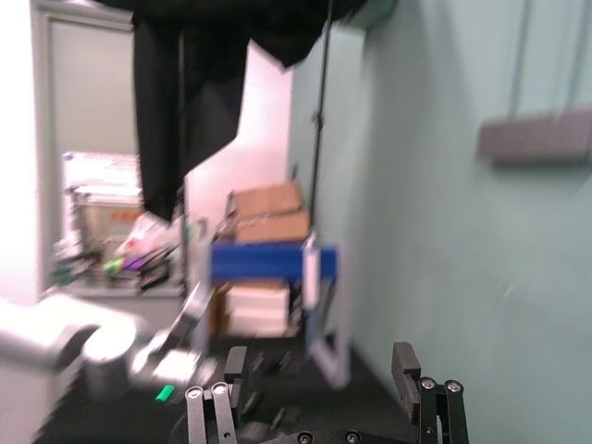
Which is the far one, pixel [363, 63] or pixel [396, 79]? Pixel [363, 63]
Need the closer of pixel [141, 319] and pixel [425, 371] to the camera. Pixel [425, 371]
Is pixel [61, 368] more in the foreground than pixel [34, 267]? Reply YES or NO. YES
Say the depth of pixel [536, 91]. 0.75 metres
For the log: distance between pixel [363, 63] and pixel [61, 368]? 1.51 metres
